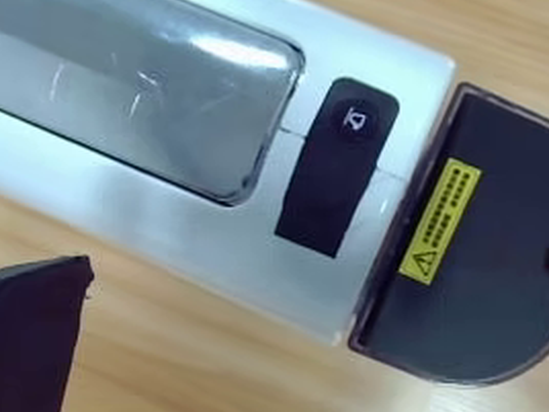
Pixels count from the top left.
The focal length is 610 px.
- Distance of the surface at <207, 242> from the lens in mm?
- Somewhere near 186 mm.
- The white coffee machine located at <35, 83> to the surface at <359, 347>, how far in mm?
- 134 mm or so.
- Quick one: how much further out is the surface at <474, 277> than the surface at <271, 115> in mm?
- The surface at <474, 277> is farther by 39 mm.
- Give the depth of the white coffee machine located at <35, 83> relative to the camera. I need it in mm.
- 188 mm.
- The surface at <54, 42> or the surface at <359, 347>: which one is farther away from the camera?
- the surface at <359, 347>
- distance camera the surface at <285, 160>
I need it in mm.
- About 172 mm.
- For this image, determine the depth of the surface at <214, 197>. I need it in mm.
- The depth is 180 mm.
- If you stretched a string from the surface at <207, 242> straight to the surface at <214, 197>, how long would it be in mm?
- I'd say 15 mm.
